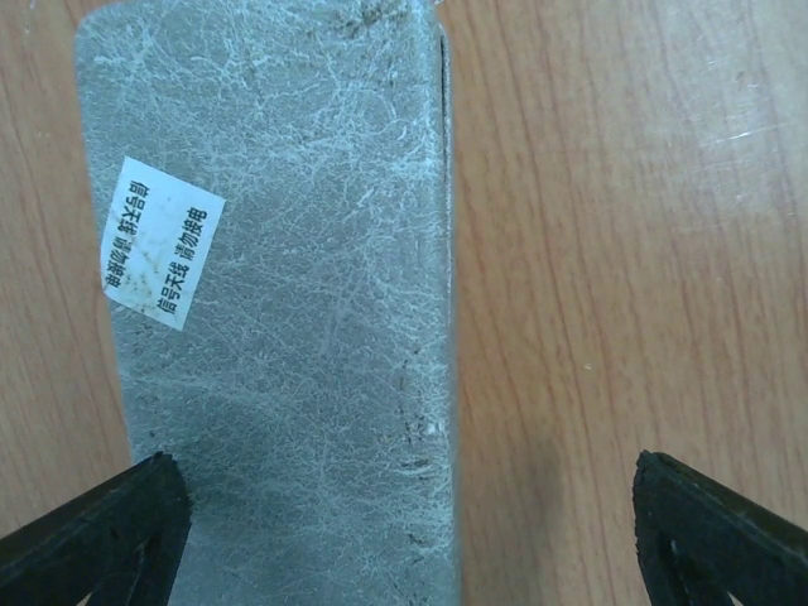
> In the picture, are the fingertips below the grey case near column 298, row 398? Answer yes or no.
yes
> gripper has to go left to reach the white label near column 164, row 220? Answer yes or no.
yes
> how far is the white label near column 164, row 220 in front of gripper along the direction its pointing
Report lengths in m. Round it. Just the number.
0.01
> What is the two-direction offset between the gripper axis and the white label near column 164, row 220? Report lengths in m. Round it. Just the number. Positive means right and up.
(-0.04, 0.05)
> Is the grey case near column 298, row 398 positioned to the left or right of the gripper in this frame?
left
